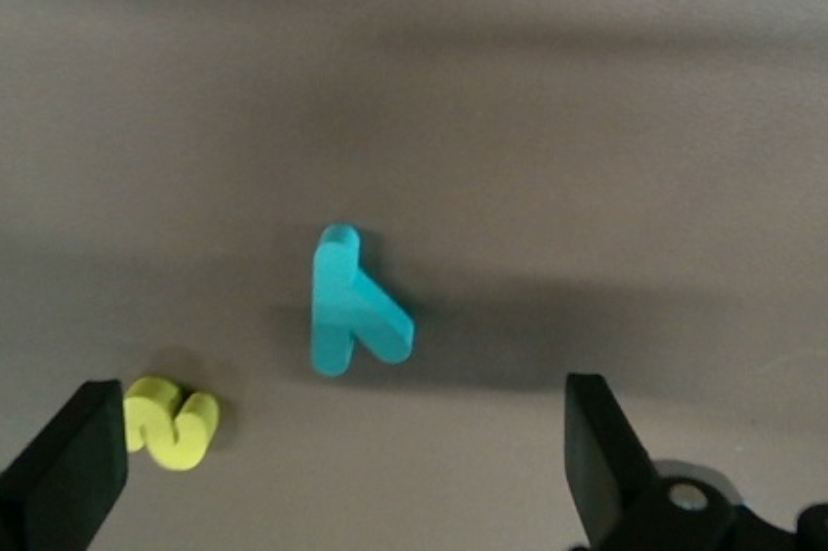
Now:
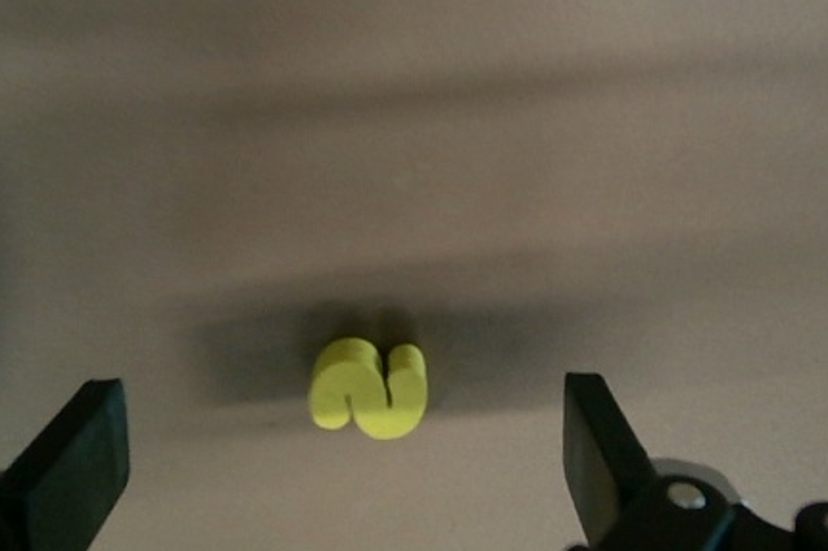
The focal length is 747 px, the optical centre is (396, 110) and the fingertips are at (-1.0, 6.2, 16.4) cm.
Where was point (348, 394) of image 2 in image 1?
[142, 425]
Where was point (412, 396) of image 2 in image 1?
[197, 437]
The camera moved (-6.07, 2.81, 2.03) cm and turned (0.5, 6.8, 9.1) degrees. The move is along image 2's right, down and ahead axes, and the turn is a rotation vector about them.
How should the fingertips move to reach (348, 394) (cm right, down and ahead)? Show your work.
Same point in image 1: (142, 425)
Lens distortion: small
Without the rotation = (142, 425) rotated by (-0.5, -6.8, -9.1) degrees = (95, 492)
Parallax in x = 95 − 348 = -253 px
Pixels from centre = 95 − 396 = -301 px
Depth = (focal length × move right − pixels from centre × move ahead) ÷ parallax = (747 × (-6.07) − (-301) × 2.03) ÷ (-253) = (-4534.29 − (-611.03)) ÷ (-253) = -3923.26 ÷ (-253) = 15.5 cm
Right of the camera = (x − centre x) × depth ÷ focal length = (348 − 396) × 15.5 ÷ 747 = -1.0 cm
Down from the camera = (y − centre y) × depth ÷ focal length = (394 − 110) × 15.5 ÷ 747 = 5.9 cm
From the fingertips = (right, down, depth) − fingertips = (-1.0, 5.9, 15.5) − (-1.0, 6.2, 16.4) = (0.0, -0.3, -0.9) cm
Between the fingers? yes
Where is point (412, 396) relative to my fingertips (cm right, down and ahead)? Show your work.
Same point in image 1: (197, 437)
Lens distortion: small
Without the rotation = (197, 437) rotated by (-0.5, -6.8, -9.1) degrees = (156, 492)
Parallax in x = 156 − 412 = -256 px
Pixels from centre = 156 − 396 = -240 px
Depth = (focal length × move right − pixels from centre × move ahead) ÷ parallax = (747 × (-6.07) − (-240) × 2.03) ÷ (-256) = (-4534.29 − (-487.2)) ÷ (-256) = -4047.09 ÷ (-256) = 15.8 cm
Right of the camera = (x − centre x) × depth ÷ focal length = (412 − 396) × 15.8 ÷ 747 = 0.3 cm
Down from the camera = (y − centre y) × depth ÷ focal length = (396 − 110) × 15.8 ÷ 747 = 6.0 cm
From the fingertips = (right, down, depth) − fingertips = (0.3, 6.0, 15.8) − (-1.0, 6.2, 16.4) = (1.3, -0.2, -0.6) cm
Between the fingers? yes
